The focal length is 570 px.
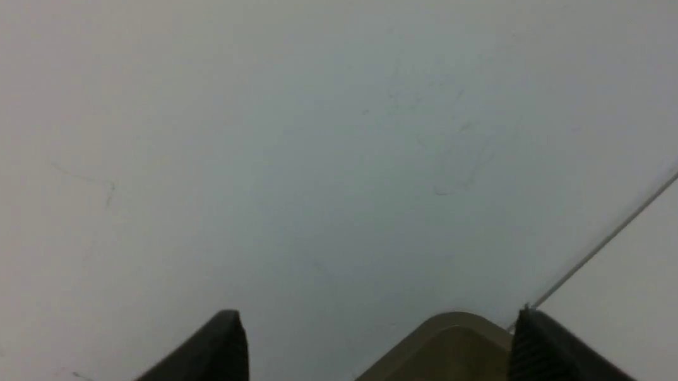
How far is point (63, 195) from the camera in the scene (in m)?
0.217

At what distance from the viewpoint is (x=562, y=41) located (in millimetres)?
401

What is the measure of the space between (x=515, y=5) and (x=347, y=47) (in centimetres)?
13.5

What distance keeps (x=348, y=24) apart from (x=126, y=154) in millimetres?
118

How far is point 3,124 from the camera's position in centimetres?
19.6

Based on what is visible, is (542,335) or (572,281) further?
(572,281)

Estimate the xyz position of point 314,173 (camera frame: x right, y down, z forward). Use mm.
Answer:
(-13, -9, 296)

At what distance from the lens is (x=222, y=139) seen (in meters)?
0.252

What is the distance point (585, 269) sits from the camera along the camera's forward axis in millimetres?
570

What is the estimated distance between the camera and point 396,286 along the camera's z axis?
0.385 m

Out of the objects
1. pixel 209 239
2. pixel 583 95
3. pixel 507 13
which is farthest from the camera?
pixel 583 95

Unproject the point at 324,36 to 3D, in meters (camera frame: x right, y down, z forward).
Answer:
(-0.007, -0.071, 0.266)

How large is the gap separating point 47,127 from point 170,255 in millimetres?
79

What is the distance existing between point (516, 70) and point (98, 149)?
0.270 meters

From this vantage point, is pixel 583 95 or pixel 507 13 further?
pixel 583 95

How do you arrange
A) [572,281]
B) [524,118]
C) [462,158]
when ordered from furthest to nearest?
1. [572,281]
2. [524,118]
3. [462,158]

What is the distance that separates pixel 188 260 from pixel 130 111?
0.077 metres

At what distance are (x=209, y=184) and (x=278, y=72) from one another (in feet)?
0.192

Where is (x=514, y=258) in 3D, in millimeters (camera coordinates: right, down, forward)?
(151, 59, 485)

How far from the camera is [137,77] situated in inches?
8.60

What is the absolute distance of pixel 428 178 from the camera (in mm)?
362

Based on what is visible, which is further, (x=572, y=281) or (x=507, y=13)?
(x=572, y=281)

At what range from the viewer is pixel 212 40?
23.2 centimetres
